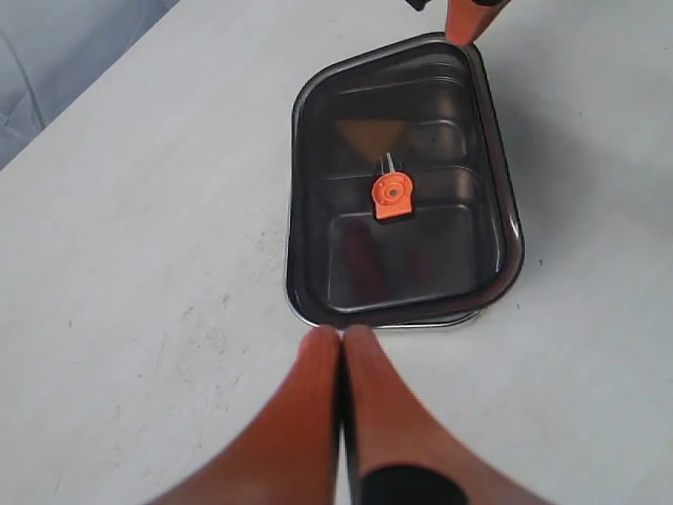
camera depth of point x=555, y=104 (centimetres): 45.0
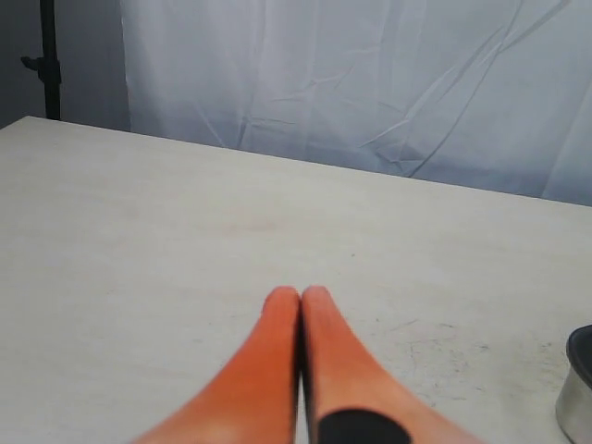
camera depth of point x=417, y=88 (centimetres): 69.7
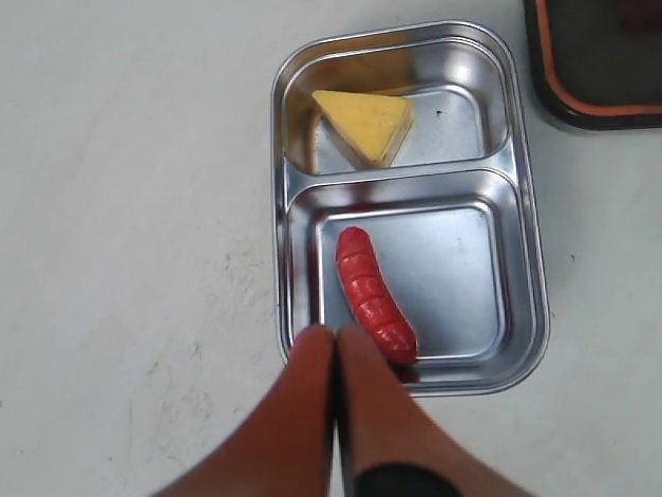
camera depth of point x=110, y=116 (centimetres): 41.4
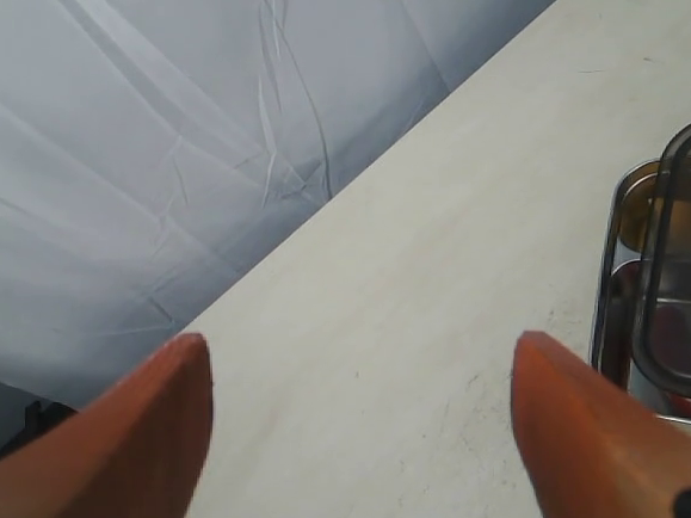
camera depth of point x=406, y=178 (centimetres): 71.1
